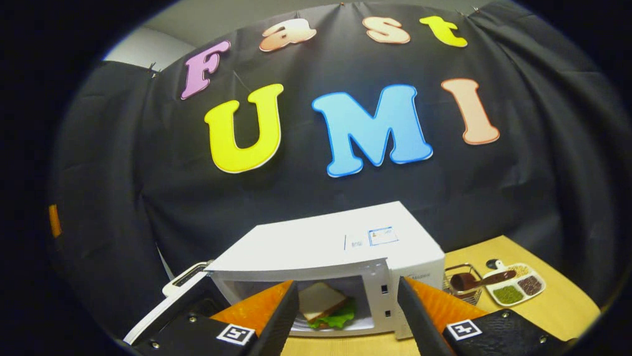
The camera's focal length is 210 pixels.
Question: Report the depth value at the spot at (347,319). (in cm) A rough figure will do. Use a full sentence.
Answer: The camera is separated from the spot at (347,319) by 31 centimeters.

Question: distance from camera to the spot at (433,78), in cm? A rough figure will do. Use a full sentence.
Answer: The spot at (433,78) has a depth from the camera of 54 centimeters.

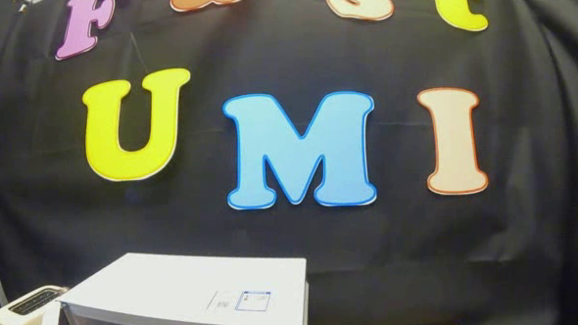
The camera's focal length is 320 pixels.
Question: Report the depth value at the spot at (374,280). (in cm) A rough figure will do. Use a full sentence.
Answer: The camera is separated from the spot at (374,280) by 68 centimeters.

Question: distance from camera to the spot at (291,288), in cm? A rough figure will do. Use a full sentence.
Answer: The spot at (291,288) has a depth from the camera of 47 centimeters.

